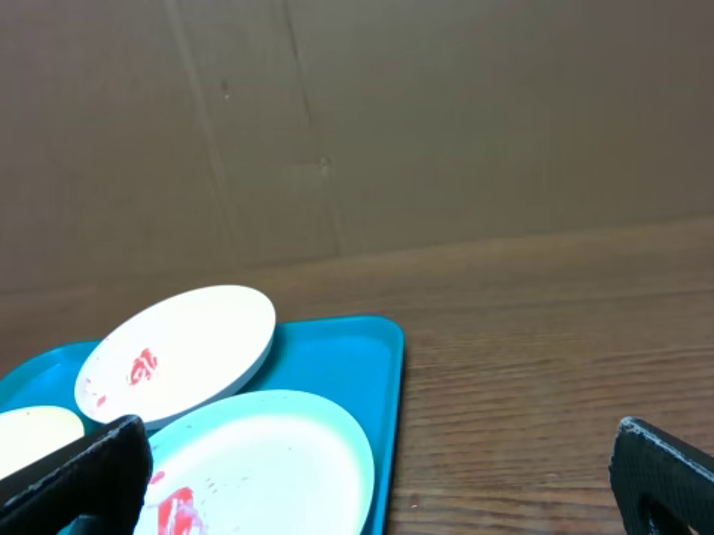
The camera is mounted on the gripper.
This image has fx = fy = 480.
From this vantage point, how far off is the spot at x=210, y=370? 453 millimetres
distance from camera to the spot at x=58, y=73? 625 millimetres
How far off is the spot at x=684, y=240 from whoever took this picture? 499 millimetres
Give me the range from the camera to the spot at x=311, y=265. 654 millimetres
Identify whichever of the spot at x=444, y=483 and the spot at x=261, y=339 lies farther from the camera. the spot at x=261, y=339
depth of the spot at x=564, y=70 507 millimetres
